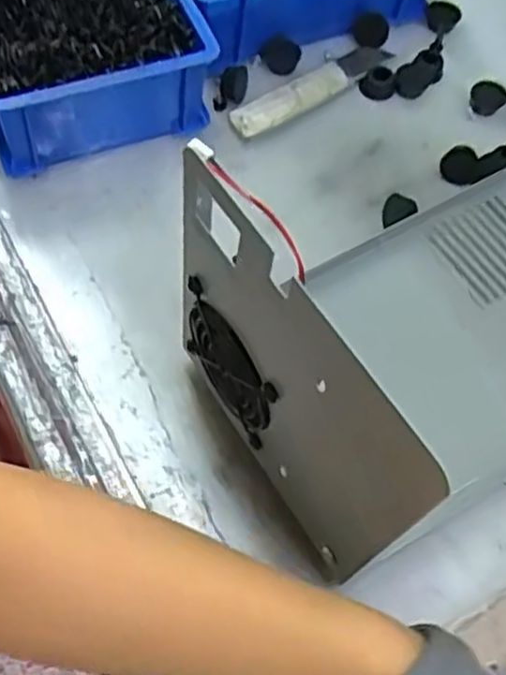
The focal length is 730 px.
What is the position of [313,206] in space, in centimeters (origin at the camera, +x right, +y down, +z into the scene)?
(3.9, -8.7, 50.1)

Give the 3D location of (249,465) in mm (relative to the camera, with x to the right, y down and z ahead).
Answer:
(-2, 72, 405)

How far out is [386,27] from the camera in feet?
1.813

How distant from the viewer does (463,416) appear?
412mm

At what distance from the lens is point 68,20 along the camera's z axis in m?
0.464

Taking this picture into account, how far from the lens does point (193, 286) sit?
335mm

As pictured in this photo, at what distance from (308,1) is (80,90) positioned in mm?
188

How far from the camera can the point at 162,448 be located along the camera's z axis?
0.397 meters

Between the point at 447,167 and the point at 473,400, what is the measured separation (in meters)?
0.166

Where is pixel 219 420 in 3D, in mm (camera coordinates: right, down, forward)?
(-19, 48, 416)

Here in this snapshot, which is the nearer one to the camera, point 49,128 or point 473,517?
point 473,517

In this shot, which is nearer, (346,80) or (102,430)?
(102,430)

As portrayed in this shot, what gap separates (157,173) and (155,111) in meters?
0.041

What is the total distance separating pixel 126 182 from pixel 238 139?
83mm

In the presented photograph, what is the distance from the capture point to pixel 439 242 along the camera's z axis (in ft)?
1.480

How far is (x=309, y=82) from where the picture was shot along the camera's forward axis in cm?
53.6

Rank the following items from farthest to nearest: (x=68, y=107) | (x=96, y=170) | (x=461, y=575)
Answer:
1. (x=96, y=170)
2. (x=68, y=107)
3. (x=461, y=575)

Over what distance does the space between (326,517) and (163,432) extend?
0.346 feet

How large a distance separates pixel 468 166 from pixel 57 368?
0.964 feet

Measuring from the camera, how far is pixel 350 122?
0.523 metres

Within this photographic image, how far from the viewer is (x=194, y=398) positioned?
419mm

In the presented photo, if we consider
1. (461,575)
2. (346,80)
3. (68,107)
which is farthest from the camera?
(346,80)
